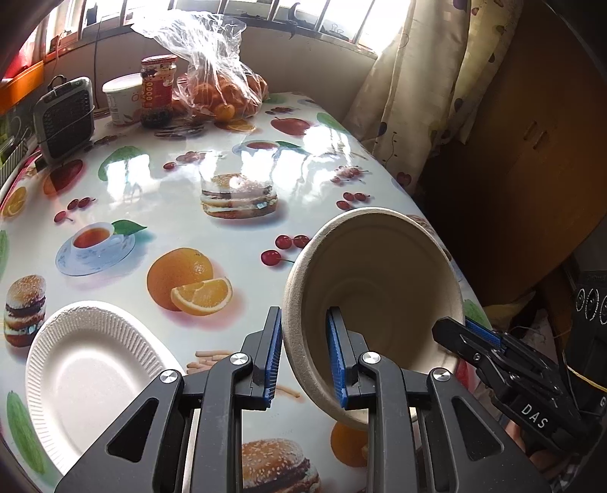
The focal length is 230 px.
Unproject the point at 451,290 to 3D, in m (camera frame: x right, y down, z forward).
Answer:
(0.109, 0.026, 0.144)

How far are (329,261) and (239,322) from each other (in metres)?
0.100

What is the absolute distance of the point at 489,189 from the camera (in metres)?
0.669

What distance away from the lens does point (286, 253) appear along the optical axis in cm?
24.1

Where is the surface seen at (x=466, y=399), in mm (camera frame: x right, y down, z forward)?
(52, 46, 49)

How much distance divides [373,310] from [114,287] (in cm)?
22.5

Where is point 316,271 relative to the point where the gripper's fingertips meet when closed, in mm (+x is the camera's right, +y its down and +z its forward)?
(8, -25, 0)

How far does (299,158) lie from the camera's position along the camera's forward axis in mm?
357

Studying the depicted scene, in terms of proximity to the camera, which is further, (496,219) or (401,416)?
(496,219)

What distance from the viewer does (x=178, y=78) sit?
0.343m

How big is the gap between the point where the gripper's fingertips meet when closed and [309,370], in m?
0.042

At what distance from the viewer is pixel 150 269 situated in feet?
0.605

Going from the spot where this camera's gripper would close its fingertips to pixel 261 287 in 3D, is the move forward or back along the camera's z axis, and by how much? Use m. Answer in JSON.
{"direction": "forward", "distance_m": 0.080}

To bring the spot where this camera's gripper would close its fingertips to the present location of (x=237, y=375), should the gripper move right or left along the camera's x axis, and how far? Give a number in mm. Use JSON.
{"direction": "left", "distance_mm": 22}

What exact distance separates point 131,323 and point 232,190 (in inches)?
7.70

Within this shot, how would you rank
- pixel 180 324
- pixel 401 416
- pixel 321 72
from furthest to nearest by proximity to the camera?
pixel 321 72 > pixel 180 324 > pixel 401 416

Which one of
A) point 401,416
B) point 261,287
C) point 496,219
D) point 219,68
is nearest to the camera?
point 401,416

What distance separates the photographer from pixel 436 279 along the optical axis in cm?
15.0

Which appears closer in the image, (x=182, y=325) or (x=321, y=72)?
(x=182, y=325)

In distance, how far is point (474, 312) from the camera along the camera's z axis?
0.881 feet

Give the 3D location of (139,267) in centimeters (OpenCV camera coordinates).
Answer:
(-15.3, 1.2, 18.1)

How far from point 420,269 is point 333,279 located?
0.067 m

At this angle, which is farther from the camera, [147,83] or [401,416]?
[147,83]

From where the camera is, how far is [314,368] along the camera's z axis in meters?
0.094

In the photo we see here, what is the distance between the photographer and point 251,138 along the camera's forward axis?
14.07 inches

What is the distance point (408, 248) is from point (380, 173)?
11.18 inches

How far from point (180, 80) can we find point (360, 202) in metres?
0.449
